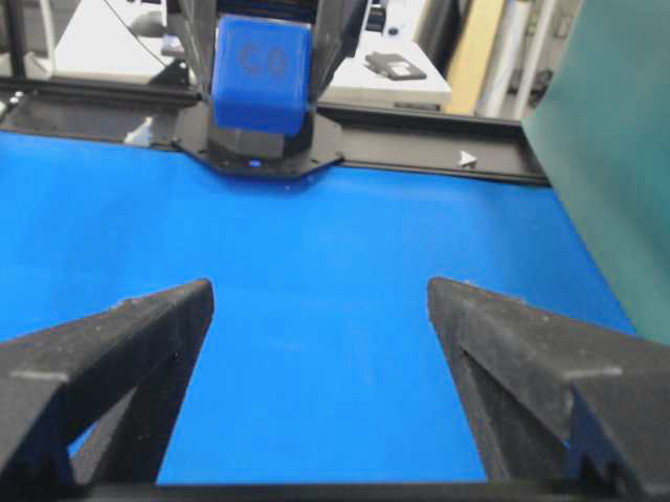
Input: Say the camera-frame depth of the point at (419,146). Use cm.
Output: ~88.7 cm
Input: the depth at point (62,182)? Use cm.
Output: ~69.6 cm
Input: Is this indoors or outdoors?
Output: Indoors
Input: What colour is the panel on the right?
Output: Green
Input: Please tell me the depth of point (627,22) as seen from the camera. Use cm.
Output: ~75.6 cm
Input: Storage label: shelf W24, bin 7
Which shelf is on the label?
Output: W24
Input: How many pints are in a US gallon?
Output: 8 pints
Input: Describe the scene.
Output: A bright blue flat surface fills most of the view, with two dark gripper fingers in the foreground. At the far side, a blue block with letters on it sits in front of a dark mount, near a black rail. A green panel stands on the right, and a white surface with a small dark object is in the background.
